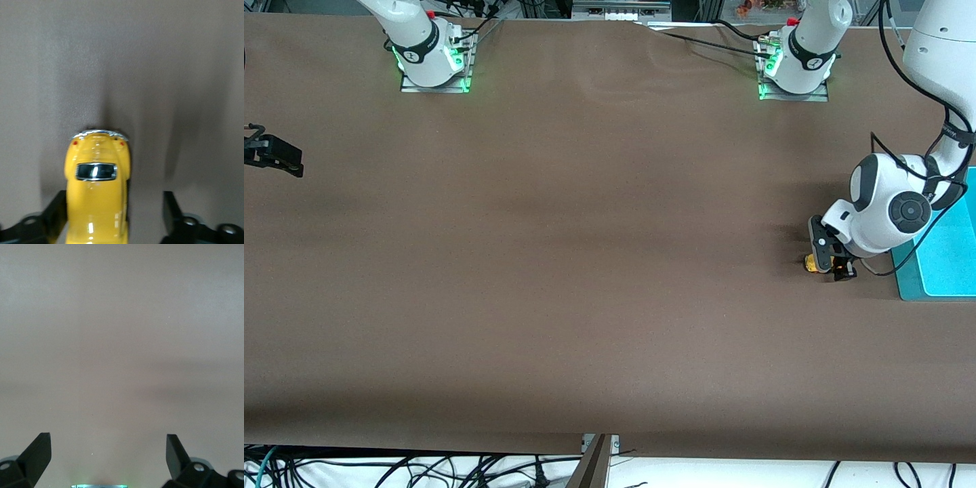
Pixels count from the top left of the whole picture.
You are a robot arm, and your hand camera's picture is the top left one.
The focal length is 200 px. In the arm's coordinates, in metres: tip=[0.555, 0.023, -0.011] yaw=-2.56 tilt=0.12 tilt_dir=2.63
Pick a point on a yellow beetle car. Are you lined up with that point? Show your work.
Yellow beetle car: at (97, 195)
Spot straight below the gripper: (116, 198)
Error right in the picture: about -0.010 m
Error up in the picture: about 0.026 m
Picture right, in the arm's axes = (cos(yaw), sin(yaw)) = (cos(-2.56), sin(-2.56)) = (-0.836, -0.549)
Picture up, in the arm's axes = (-sin(yaw), cos(yaw)) = (0.549, -0.836)
Move = error right * picture right + error up * picture up = -0.010 * (-0.836, -0.549) + 0.026 * (0.549, -0.836) = (0.023, -0.016) m
Goal = tip + move = (0.555, 0.023) + (0.023, -0.016) = (0.578, 0.007) m
Distance to move = sqrt(0.023^2 + (-0.016)^2) = 0.028 m
Lined up (within 0.02 m)? 0.028 >= 0.02, so no
